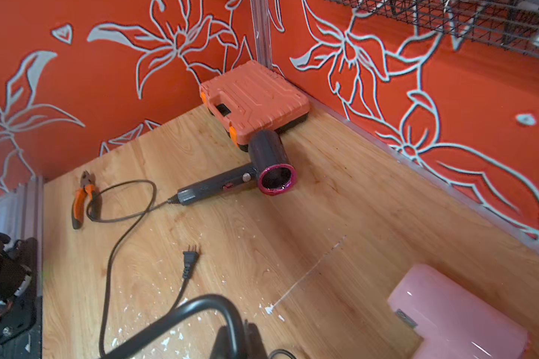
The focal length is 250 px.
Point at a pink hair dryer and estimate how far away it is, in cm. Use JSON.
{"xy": [476, 340], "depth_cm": 26.1}
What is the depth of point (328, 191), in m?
0.484
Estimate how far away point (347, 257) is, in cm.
40.4
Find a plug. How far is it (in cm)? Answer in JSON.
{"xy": [192, 253], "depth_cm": 44.4}
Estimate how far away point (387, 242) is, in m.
0.406
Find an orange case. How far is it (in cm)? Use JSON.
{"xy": [250, 96], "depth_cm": 62.3}
